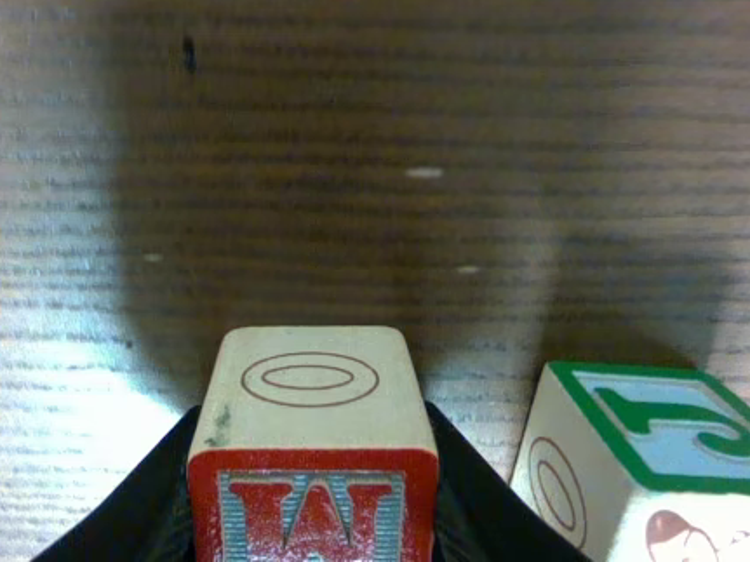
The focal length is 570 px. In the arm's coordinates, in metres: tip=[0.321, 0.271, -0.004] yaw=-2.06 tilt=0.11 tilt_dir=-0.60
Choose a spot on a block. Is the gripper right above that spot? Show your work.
Block: pixel (314, 460)
Going straight down, the gripper lands at: (301, 429)
Gap right in the picture ~ 0.001 m
Gap up in the picture ~ 0.015 m, after correcting for the viewing angle (in raw pixels, the point is below the landing spot)
Picture right, in the arm's axes = (cos(yaw), sin(yaw)) = (cos(-2.06), sin(-2.06)) = (-0.470, -0.883)
Picture up, in the arm's axes = (-sin(yaw), cos(yaw)) = (0.883, -0.470)
Move = gap right * picture right + gap up * picture up = 0.001 * (-0.470, -0.883) + 0.015 * (0.883, -0.470) = (0.013, -0.008) m
Target = tip + move = (0.321, 0.271) + (0.013, -0.008) = (0.334, 0.263) m
Length of the move = sqrt(0.013**2 + (-0.008)**2) = 0.015 m
Lined up (within 0.02 m)? 0.015 < 0.02, so yes
